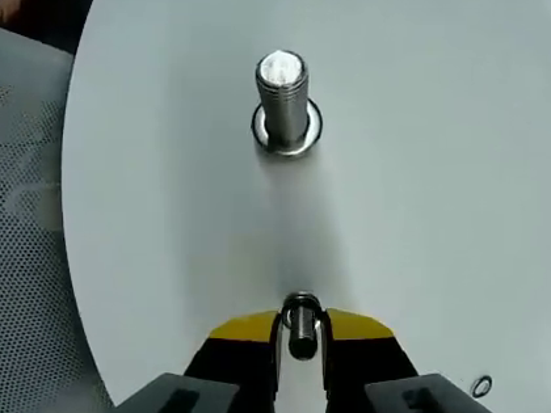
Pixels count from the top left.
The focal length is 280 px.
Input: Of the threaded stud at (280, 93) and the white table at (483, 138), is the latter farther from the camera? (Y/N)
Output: Y
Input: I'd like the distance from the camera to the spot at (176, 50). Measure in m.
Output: 0.171 m
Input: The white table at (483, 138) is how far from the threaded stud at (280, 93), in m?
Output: 0.147 m
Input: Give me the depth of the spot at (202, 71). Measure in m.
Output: 0.166 m
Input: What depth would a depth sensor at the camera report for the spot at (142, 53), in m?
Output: 0.175 m
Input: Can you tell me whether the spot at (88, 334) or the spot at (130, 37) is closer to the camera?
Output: the spot at (88, 334)
